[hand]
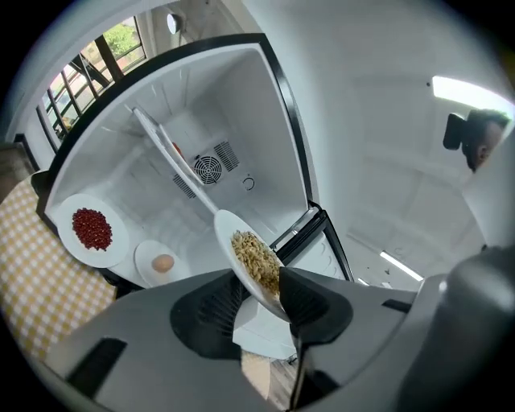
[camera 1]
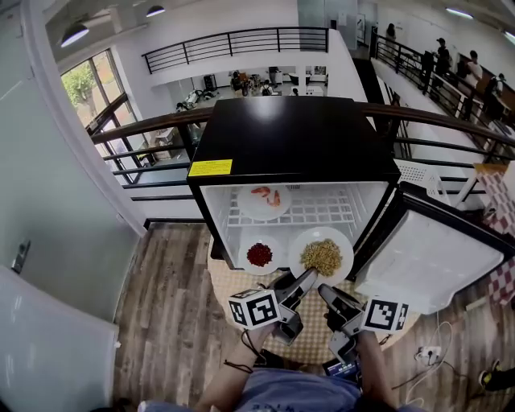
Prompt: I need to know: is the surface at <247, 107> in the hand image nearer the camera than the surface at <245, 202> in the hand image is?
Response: yes

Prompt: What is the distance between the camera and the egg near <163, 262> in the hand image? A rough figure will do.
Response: 0.23 metres

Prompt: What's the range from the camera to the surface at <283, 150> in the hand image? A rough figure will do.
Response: 0.24 metres

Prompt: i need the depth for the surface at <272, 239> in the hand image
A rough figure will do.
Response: 0.30 metres

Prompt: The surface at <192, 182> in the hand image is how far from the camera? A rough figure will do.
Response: 0.19 metres

